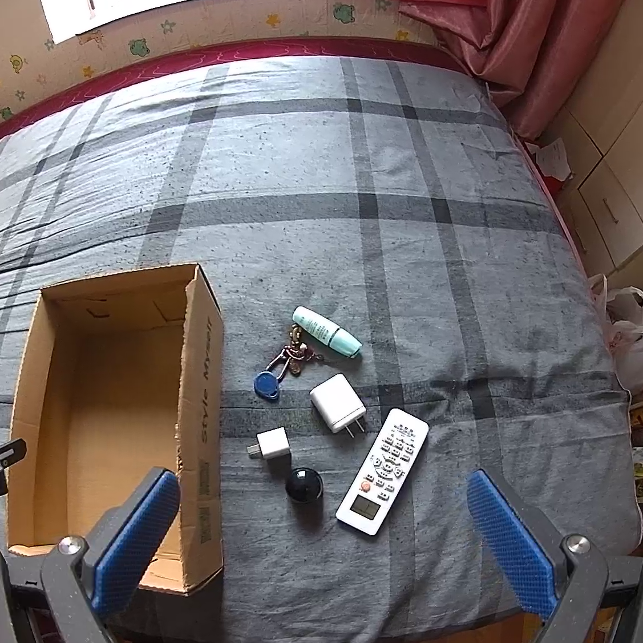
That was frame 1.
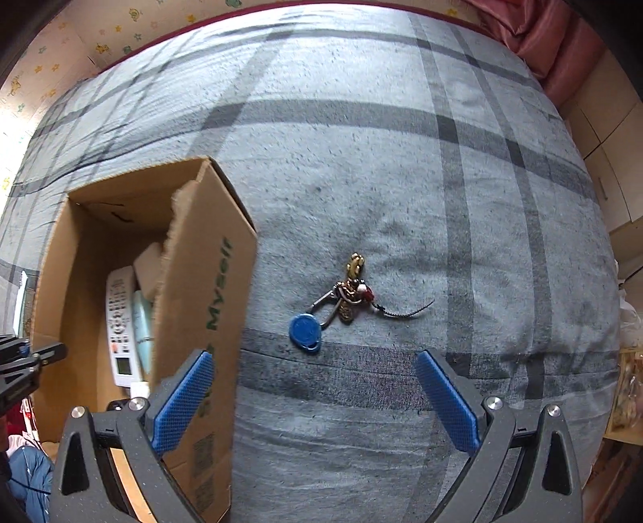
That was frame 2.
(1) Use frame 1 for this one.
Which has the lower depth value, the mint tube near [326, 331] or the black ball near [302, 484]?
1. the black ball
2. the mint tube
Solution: 1. the black ball
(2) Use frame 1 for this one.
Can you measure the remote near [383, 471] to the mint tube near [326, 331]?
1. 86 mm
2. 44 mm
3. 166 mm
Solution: 3. 166 mm
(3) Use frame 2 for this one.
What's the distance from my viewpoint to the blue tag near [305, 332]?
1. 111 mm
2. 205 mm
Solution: 2. 205 mm
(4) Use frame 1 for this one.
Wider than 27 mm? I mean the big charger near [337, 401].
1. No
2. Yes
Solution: 2. Yes
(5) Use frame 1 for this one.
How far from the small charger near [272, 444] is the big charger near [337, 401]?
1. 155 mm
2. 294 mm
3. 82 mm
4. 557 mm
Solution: 3. 82 mm
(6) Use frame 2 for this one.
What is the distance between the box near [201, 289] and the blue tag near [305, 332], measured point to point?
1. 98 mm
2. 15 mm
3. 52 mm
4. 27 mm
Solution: 1. 98 mm
